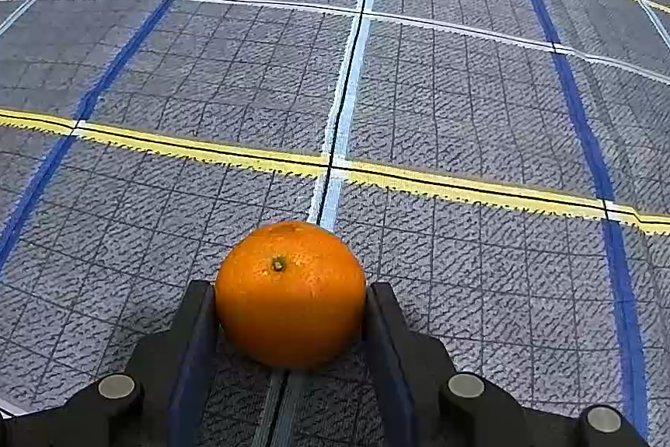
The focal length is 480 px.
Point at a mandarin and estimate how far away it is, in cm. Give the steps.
Pixel: (288, 291)
Endpoints: (214, 295), (365, 295)
Span in pixels = 365 - 214 = 151 px
Real span ≈ 3.6 cm
Depth = focal length × real span / span in pixels = 480 × 3.6 / 151 = 11.4 cm
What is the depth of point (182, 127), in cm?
17.9
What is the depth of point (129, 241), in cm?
14.6
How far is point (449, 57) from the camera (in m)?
0.207
